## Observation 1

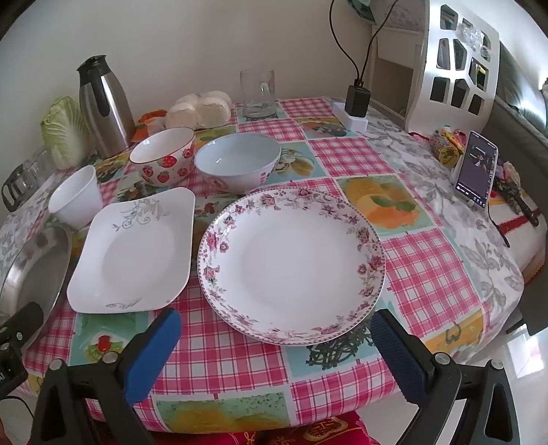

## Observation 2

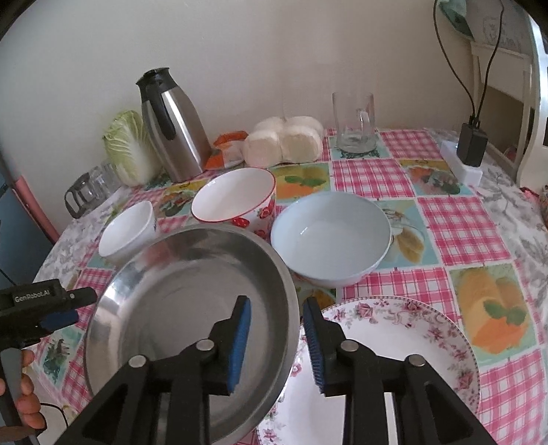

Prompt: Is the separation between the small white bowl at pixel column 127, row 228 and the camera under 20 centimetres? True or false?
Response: false

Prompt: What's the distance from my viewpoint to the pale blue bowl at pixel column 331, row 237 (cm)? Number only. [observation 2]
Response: 23.3

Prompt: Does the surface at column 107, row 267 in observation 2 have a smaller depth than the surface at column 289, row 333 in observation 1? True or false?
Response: false

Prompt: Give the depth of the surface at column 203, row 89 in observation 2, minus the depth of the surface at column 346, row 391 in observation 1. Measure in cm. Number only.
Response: 38.1

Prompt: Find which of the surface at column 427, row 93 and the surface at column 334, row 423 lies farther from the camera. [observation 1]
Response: surface at column 427, row 93

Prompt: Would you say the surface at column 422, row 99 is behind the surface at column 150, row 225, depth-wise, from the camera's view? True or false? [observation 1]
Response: true

